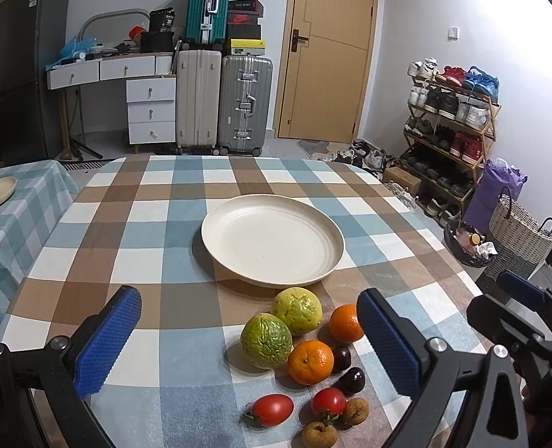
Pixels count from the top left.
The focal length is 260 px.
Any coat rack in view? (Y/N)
N

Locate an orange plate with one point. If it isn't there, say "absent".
absent

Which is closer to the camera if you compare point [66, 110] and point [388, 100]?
point [66, 110]

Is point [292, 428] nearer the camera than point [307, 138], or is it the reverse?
point [292, 428]

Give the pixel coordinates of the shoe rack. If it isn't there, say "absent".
[448, 134]

